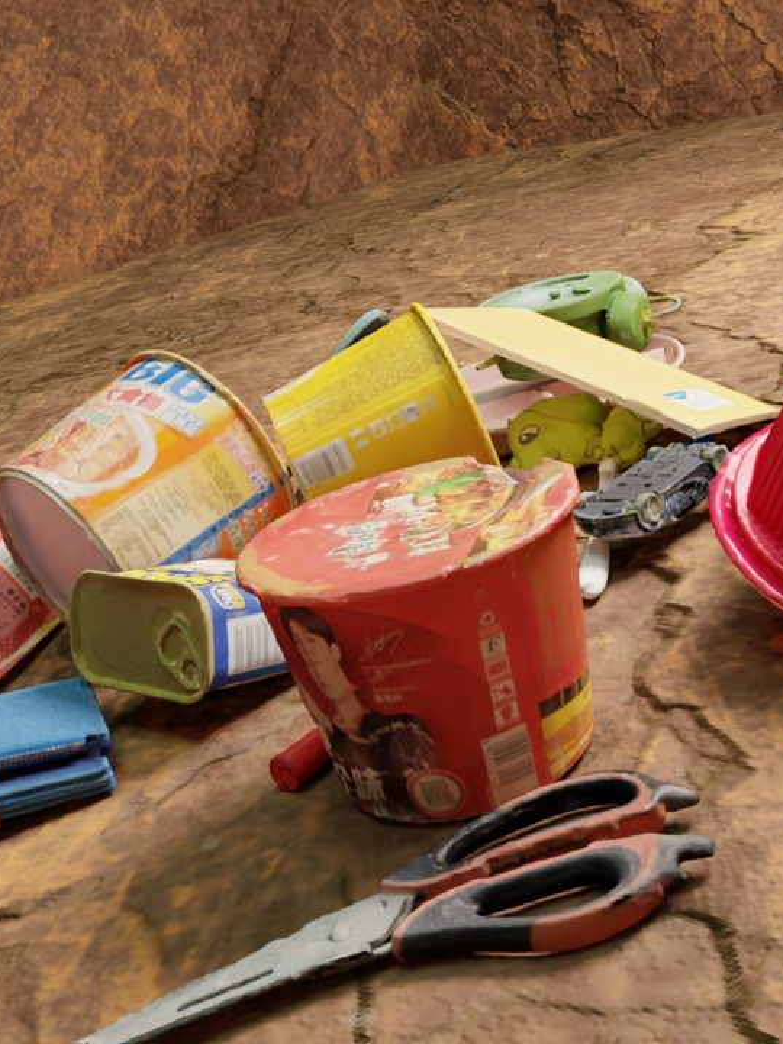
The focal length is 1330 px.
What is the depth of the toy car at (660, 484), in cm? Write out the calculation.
Edges: (591, 538), (719, 443)
Actual span ≈ 8.6 cm
Span in the image = √((719 - 591)² + (538 - 443)²) = 159 px
Depth = focal length · actual span / span in the image = 1330 · 8.6 / 159 = 71.9 cm
